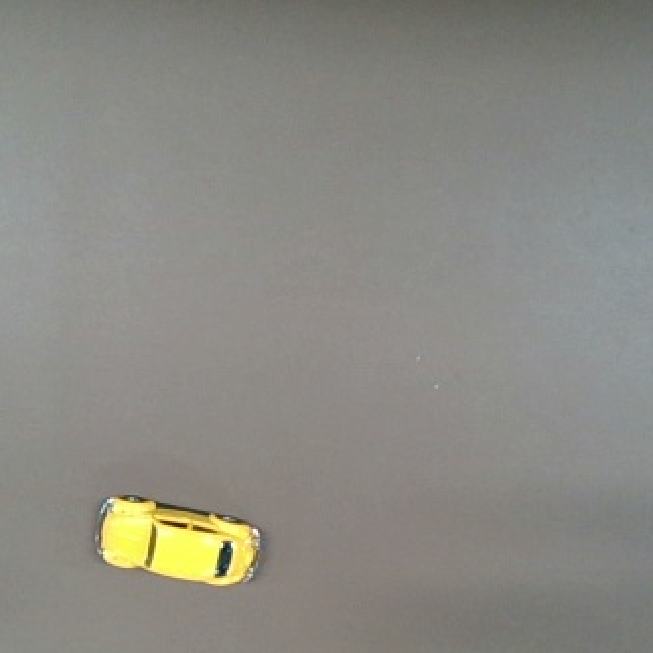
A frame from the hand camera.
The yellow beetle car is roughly 48mm across.
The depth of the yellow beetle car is 521mm.
